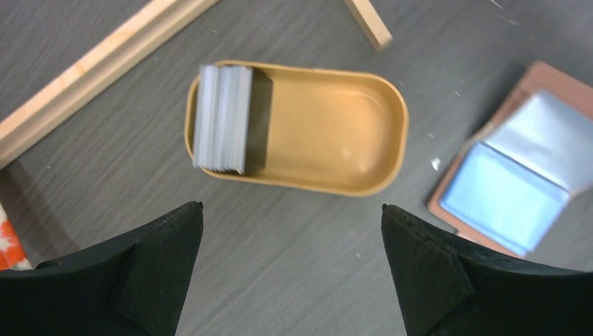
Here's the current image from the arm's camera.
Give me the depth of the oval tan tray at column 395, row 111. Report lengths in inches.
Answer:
Somewhere near 10.4 inches.
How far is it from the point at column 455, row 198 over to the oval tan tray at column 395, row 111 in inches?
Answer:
3.8 inches or so.
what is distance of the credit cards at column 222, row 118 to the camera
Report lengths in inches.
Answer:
Close to 9.9 inches.
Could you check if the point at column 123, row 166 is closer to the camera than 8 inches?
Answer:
No
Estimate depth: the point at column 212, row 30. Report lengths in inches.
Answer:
It's 11.8 inches away.
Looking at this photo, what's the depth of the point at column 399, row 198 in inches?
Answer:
Maybe 11.6 inches.
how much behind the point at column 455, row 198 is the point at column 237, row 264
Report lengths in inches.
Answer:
Around 1.8 inches deeper.
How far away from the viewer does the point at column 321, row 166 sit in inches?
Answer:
Estimated at 11.8 inches.
